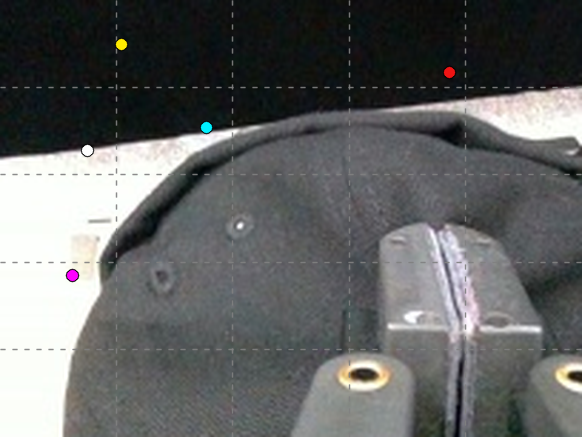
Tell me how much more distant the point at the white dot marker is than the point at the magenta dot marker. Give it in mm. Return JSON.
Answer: {"estimate_mm": 832}
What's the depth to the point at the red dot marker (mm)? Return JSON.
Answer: {"estimate_mm": 1221}
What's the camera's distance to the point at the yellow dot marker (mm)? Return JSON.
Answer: {"estimate_mm": 1088}
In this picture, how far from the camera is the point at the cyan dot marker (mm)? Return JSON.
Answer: {"estimate_mm": 1254}
